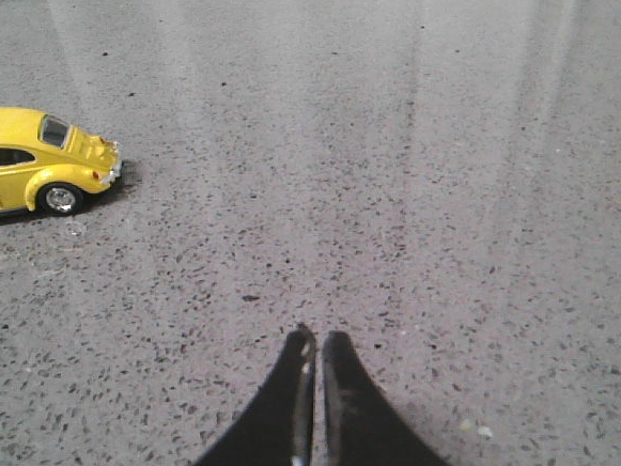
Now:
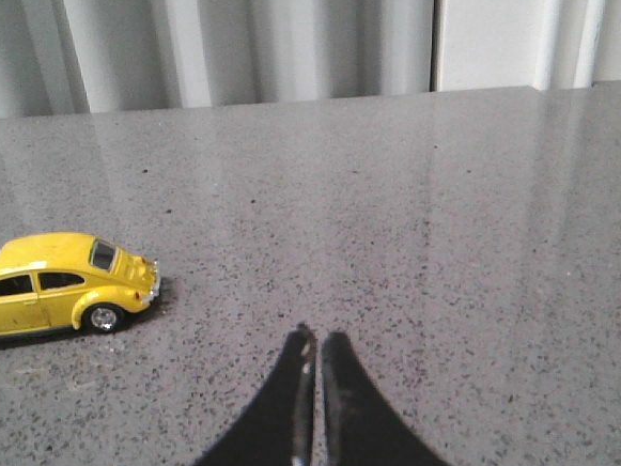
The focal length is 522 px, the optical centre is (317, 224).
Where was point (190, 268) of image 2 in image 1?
[156, 151]
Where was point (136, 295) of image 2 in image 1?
[94, 175]
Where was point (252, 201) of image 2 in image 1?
[223, 84]
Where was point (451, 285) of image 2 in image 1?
[434, 164]
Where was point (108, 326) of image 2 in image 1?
[66, 208]
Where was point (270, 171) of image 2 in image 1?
[243, 53]
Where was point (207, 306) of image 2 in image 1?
[175, 188]
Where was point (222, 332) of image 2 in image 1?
[191, 213]
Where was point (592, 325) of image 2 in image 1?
[580, 199]
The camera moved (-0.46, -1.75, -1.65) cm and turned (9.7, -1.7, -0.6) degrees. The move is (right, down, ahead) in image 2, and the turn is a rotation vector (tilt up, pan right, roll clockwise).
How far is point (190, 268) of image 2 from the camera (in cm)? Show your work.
Same point in image 1: (156, 151)
Lens distortion: small
Without the rotation = (156, 151) rotated by (-9.7, 1.7, 0.6) degrees = (175, 239)
Parallax in y = 239 - 268 = -29 px
Pixels from centre = 239 - 224 = 15 px
Depth = (focal length × move down - pixels from centre × move ahead) / parallax = (522 × (-1.75) - 15 × (-1.65)) / (-29) = (-913.5 - (-24.75)) / (-29) = -888.75 / (-29) = 30.6 cm
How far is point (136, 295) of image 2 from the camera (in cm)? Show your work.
Same point in image 1: (94, 175)
Lens distortion: small
Without the rotation = (94, 175) rotated by (-9.7, 1.7, 0.6) degrees = (113, 261)
Parallax in y = 261 - 295 = -34 px
Pixels from centre = 261 - 224 = 37 px
Depth = (focal length × move down - pixels from centre × move ahead) / parallax = (522 × (-1.75) - 37 × (-1.65)) / (-34) = (-913.5 - (-61.05)) / (-34) = -852.45 / (-34) = 25.1 cm
